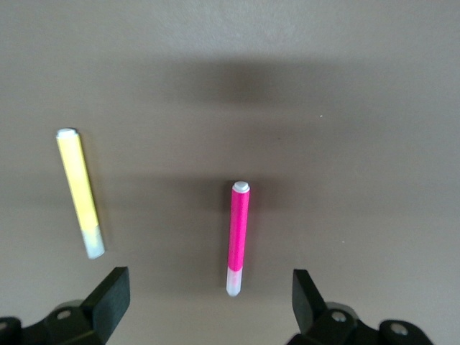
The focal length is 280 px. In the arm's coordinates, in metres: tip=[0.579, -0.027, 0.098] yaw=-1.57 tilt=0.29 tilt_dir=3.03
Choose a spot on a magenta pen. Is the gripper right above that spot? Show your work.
Magenta pen: at (237, 233)
Going straight down, the gripper lands at: (222, 192)
Offset right in the image ≈ 0.014 m
Offset up in the image ≈ -0.038 m
Image right, in the arm's axes = (cos(yaw), sin(yaw)) = (cos(-1.57), sin(-1.57)) = (0.001, -1.000)
Image up, in the arm's axes = (-sin(yaw), cos(yaw)) = (1.000, 0.001)
Move = offset right · image right + offset up · image up = 0.014 · (0.001, -1.000) + (-0.038) · (1.000, 0.001) = (-0.038, -0.014) m
Goal = tip + move = (0.579, -0.027) + (-0.038, -0.014) = (0.541, -0.041) m
Distance to move = √((-0.038)² + (-0.014)²) = 0.040 m
Lined up (within 0.02 m)? 0.040 ≥ 0.02, so no
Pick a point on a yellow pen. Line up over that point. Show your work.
Yellow pen: at (80, 190)
Going straight down, the gripper lands at: (222, 192)
Offset right in the image ≈ -0.132 m
Offset up in the image ≈ 0.006 m
Image right, in the arm's axes = (cos(yaw), sin(yaw)) = (cos(-1.57), sin(-1.57)) = (0.001, -1.000)
Image up, in the arm's axes = (-sin(yaw), cos(yaw)) = (1.000, 0.001)
Move = offset right · image right + offset up · image up = -0.132 · (0.001, -1.000) + 0.006 · (1.000, 0.001) = (0.006, 0.132) m
Goal = tip + move = (0.579, -0.027) + (0.006, 0.132) = (0.585, 0.105) m
Distance to move = √(0.006² + 0.132²) = 0.132 m
Already lined up (within 0.02 m)? 0.132 ≥ 0.02, so no
